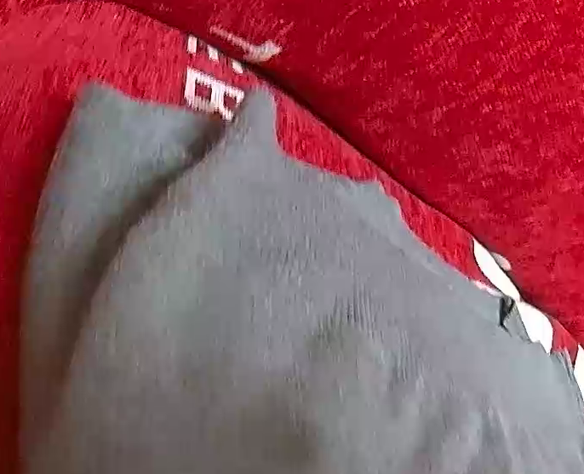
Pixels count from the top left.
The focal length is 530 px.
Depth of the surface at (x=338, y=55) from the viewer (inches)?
9.7 inches
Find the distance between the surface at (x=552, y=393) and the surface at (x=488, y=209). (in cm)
13.3 centimetres
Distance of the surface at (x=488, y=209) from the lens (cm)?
32.3 centimetres
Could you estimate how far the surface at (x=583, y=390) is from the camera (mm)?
448 millimetres
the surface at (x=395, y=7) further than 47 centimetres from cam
No
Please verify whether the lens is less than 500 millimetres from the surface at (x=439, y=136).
Yes
